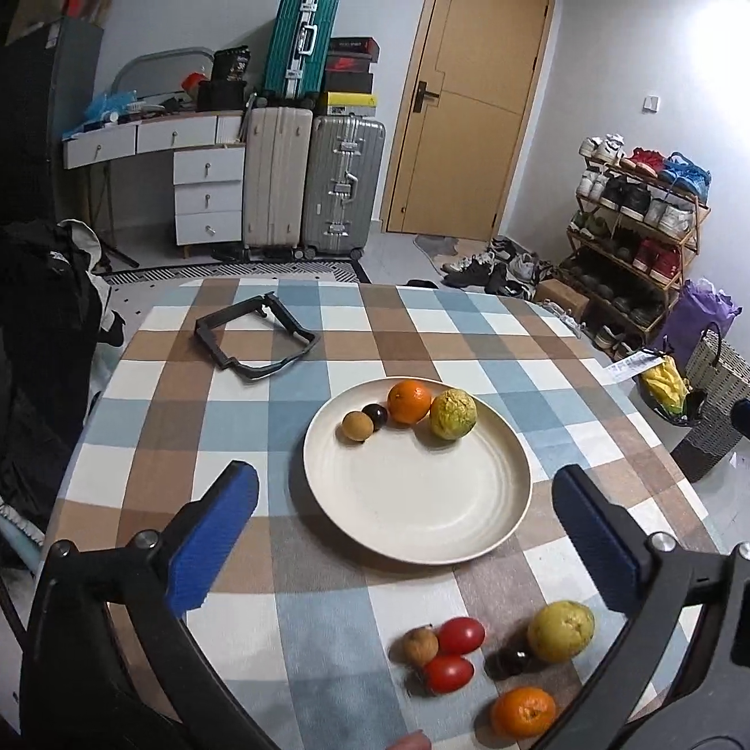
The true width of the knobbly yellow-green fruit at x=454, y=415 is four centimetres.
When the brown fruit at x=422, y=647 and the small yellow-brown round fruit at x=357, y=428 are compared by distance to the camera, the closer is the brown fruit.
